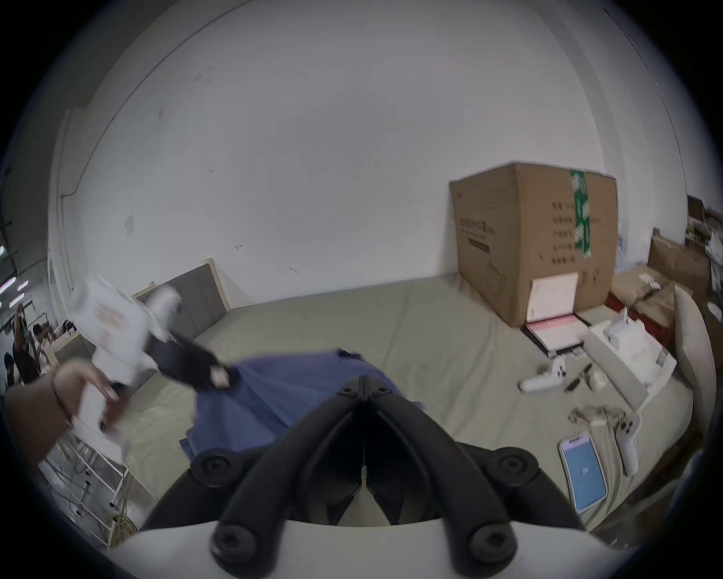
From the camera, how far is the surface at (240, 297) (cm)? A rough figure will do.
130 cm.
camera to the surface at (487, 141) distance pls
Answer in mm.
831 mm.
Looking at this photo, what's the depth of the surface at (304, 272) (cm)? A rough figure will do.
120 cm.
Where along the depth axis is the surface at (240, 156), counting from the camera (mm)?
971 mm.
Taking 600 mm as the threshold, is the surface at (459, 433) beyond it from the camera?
No.
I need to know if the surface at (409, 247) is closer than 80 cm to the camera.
No.
